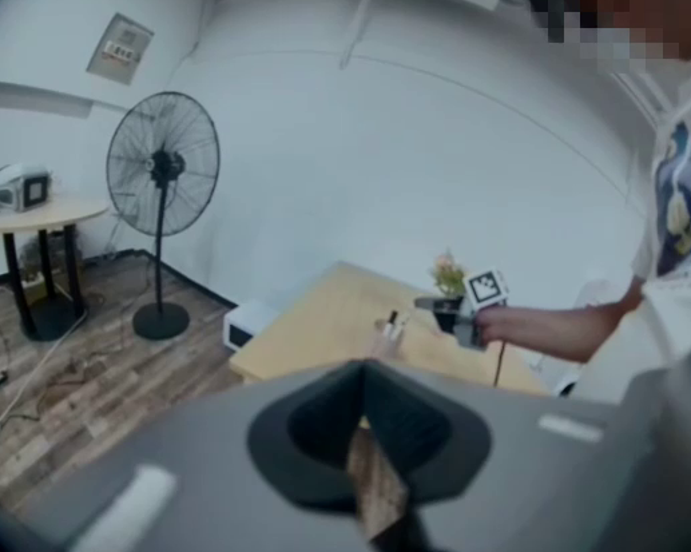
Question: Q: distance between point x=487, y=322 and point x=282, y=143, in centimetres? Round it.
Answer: 150 centimetres

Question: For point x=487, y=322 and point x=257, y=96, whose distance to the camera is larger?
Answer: point x=257, y=96

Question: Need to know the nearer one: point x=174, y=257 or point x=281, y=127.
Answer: point x=281, y=127

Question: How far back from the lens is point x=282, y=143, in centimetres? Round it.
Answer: 119 centimetres

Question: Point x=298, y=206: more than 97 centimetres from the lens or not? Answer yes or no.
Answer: yes

